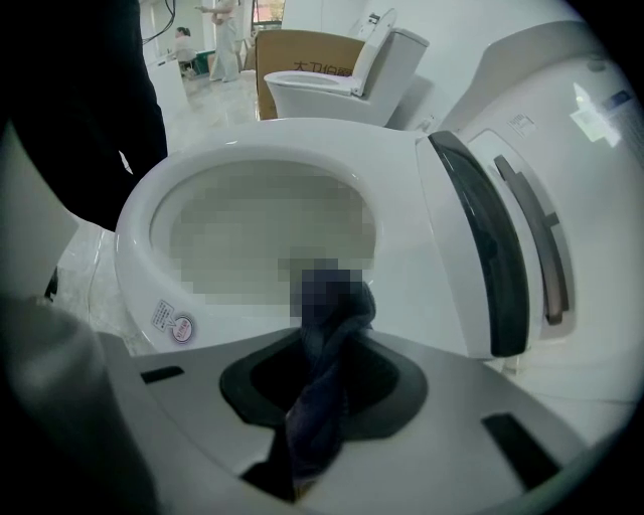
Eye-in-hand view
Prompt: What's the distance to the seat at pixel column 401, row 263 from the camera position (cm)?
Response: I'd say 16 cm.

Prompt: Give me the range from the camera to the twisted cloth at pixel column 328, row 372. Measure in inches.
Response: Roughly 3 in from the viewpoint.

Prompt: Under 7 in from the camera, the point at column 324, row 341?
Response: Yes.

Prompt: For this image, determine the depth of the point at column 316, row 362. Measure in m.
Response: Roughly 0.09 m.

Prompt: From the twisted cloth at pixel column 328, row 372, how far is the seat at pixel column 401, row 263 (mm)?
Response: About 130 mm.

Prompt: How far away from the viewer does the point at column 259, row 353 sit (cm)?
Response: Close to 7 cm.

